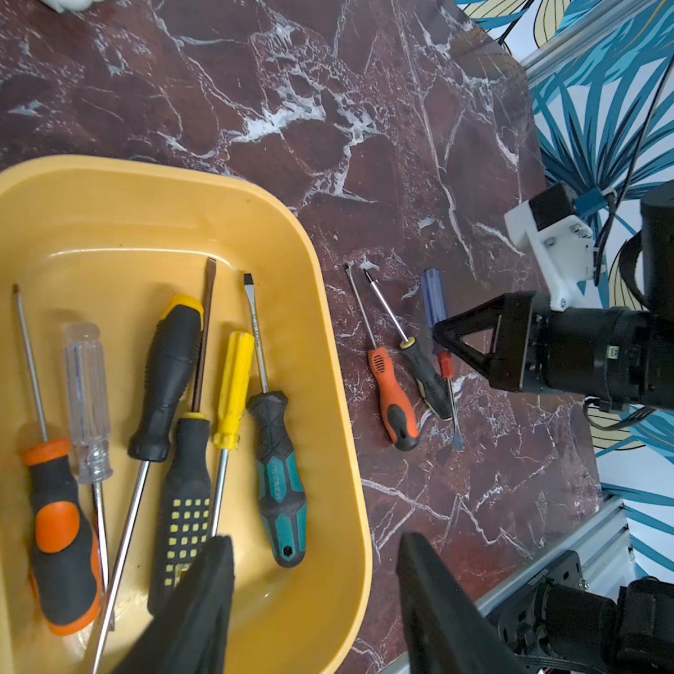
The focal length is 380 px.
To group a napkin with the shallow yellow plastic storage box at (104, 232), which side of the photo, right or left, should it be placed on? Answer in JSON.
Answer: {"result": "left"}
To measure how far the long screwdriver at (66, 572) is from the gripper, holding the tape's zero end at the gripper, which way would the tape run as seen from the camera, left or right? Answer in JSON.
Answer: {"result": "left"}
